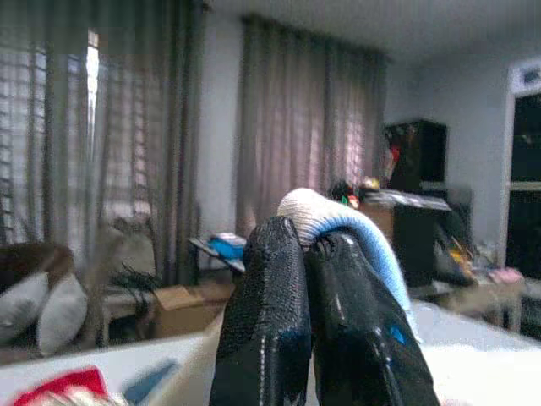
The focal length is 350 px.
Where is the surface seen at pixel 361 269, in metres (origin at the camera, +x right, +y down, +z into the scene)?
(0.018, 0.014, 0.071)

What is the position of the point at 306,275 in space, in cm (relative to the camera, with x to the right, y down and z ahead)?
(0.7, 1.6, 7.8)

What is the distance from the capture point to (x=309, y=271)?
0.08 metres

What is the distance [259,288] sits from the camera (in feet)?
0.21

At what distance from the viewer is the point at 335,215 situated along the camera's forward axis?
9.1 cm

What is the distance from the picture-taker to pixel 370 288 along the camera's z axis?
66 millimetres

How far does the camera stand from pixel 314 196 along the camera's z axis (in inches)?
3.86

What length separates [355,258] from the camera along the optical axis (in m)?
0.07

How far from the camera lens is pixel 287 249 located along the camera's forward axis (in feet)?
0.24

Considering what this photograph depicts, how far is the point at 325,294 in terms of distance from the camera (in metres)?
0.07

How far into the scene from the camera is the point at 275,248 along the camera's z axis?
0.245ft
